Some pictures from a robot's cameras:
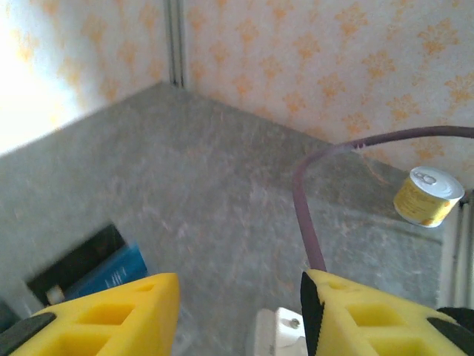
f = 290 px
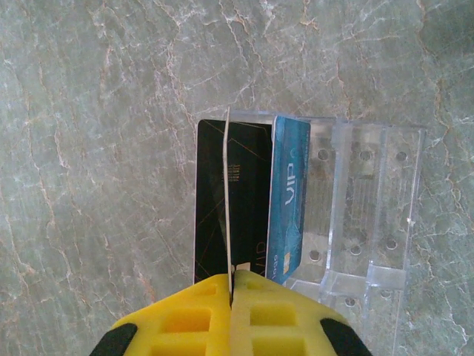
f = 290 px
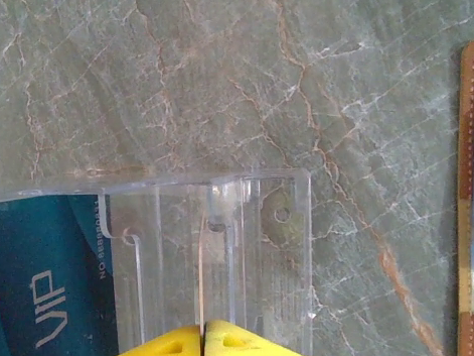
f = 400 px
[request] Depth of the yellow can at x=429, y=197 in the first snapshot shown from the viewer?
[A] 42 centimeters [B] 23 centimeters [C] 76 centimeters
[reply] [A]
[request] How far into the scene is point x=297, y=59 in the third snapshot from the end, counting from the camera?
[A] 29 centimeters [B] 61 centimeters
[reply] [B]
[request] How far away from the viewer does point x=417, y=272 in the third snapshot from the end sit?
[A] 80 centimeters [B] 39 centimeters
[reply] [B]
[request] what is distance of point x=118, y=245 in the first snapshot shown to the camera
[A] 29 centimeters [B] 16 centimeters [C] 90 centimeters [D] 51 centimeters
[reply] [A]
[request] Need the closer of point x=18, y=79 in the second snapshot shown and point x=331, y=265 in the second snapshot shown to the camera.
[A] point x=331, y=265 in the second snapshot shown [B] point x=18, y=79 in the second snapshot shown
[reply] [A]
